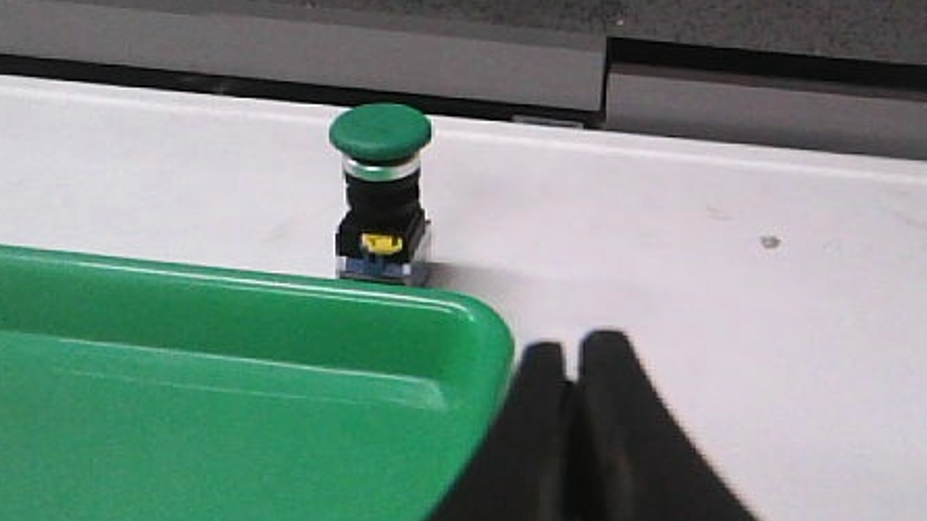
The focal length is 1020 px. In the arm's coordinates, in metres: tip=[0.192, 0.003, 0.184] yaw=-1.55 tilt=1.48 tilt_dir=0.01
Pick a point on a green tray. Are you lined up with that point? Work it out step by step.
Green tray: pixel (167, 459)
Where the gripper would land if lowered vertically: below the image
Error right in the image ≈ -0.124 m
Error up in the image ≈ 0.163 m
Image right, in the arm's axes = (cos(yaw), sin(yaw)) = (cos(-1.55), sin(-1.55)) = (0.021, -1.000)
Image up, in the arm's axes = (-sin(yaw), cos(yaw)) = (1.000, 0.021)
Move = error right × image right + error up × image up = -0.124 × (0.021, -1.000) + 0.163 × (1.000, 0.021) = (0.160, 0.127) m
New position = tip + move = (0.192, 0.003) + (0.160, 0.127) = (0.352, 0.130) m
Length of the move = √(0.160² + 0.127²) = 0.204 m
Lined up (within 0.02 m)? 0.204 ≥ 0.02, so no
